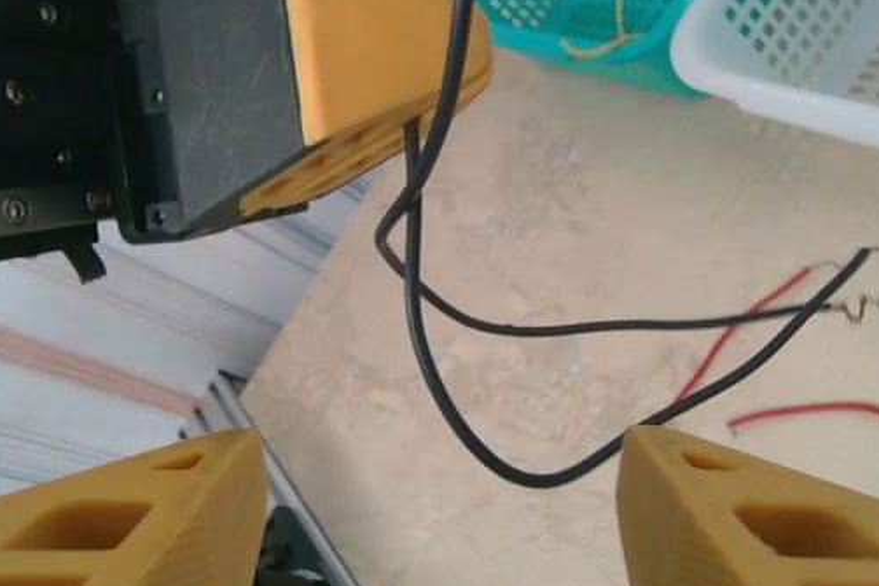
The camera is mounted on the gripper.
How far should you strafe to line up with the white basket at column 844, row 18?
Right 0.237 m.
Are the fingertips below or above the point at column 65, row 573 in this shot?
Above.
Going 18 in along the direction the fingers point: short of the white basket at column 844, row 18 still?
Nope.
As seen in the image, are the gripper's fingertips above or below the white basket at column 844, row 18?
Below.
